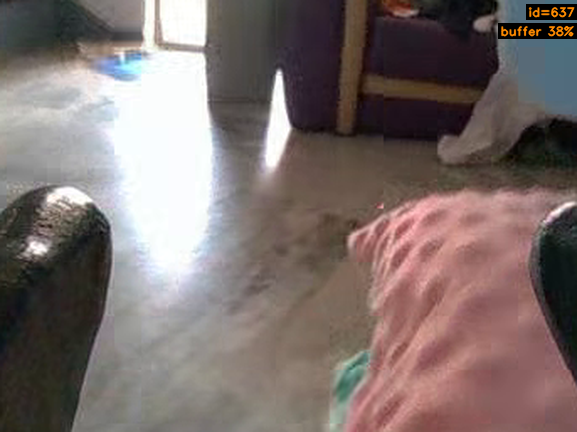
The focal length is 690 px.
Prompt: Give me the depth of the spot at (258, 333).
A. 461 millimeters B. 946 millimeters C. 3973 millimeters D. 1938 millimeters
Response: B

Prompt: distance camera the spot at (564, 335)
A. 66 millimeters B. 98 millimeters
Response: B

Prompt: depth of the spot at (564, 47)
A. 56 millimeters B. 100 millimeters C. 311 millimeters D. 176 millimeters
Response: C

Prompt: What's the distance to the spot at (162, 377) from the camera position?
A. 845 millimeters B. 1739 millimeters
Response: A

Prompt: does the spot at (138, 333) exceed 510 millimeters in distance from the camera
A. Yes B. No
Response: A

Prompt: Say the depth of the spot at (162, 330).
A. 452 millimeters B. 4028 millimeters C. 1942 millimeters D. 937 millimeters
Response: D

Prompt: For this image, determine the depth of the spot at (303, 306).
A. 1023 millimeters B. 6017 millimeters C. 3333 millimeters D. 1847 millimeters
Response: A

